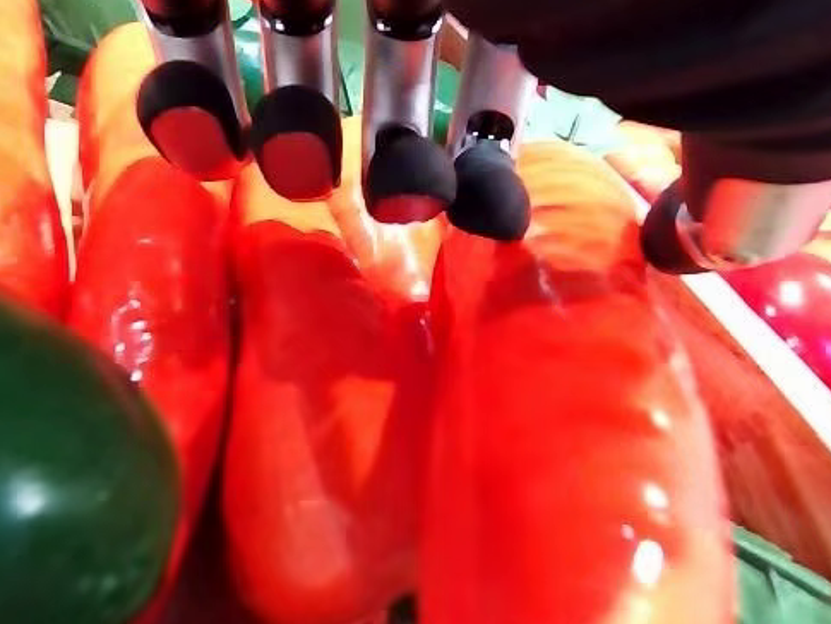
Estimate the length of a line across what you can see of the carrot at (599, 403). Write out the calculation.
Physical size ≈ 4.2 cm
Edges: (436, 403), (699, 403)
Size in pixels = 699 − 436 = 263 px
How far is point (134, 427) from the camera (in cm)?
6.8
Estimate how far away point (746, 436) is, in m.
0.134
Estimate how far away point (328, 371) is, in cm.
9.7
